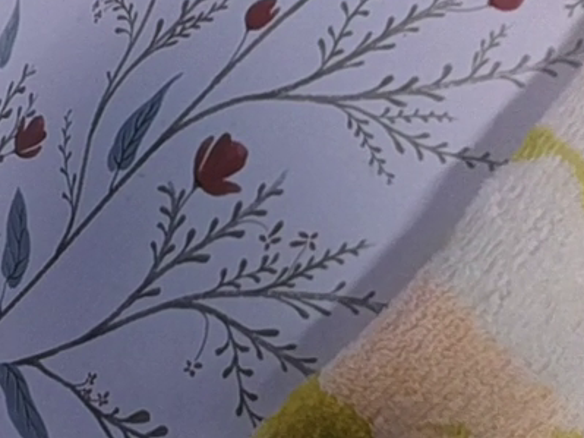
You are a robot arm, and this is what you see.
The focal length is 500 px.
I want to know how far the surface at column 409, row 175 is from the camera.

0.104 m

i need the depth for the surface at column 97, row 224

0.131 m

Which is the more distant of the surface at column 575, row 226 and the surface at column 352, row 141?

the surface at column 352, row 141

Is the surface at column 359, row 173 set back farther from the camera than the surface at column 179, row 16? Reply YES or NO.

NO

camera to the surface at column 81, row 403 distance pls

0.125 m

